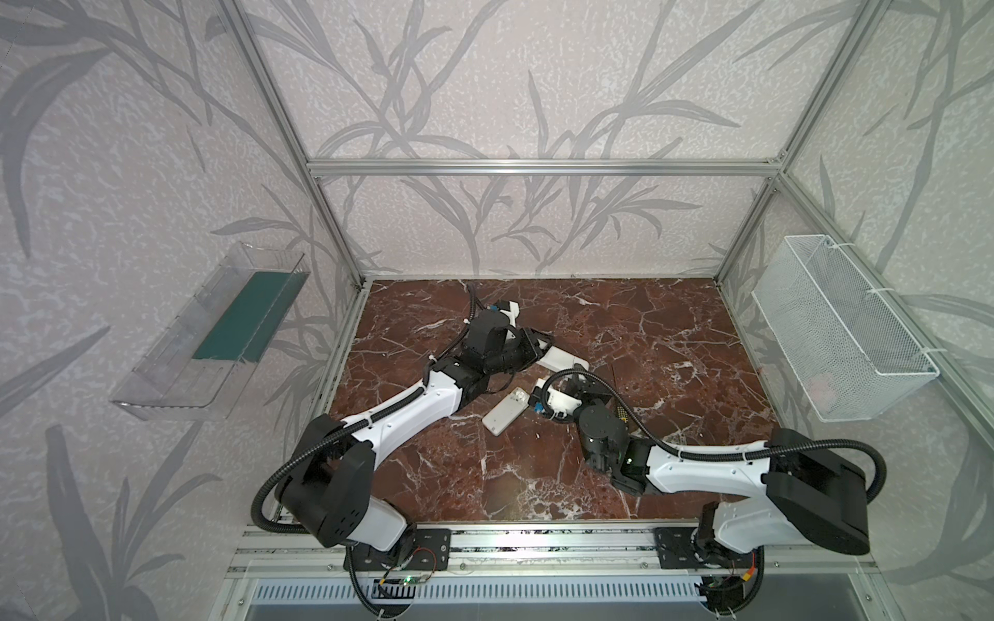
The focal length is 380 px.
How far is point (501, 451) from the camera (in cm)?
89.0
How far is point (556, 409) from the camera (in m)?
0.701
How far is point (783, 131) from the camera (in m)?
0.924
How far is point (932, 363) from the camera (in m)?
0.602
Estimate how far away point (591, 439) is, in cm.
59.3
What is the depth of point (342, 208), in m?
1.085
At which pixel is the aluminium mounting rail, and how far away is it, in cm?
(256, 553), 76.7 cm
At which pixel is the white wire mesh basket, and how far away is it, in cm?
(854, 358), 63.9 cm
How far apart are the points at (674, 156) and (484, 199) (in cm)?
51.3
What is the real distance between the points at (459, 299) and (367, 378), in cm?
35.6
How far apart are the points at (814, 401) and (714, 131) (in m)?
0.653
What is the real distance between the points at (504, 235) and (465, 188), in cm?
19.1
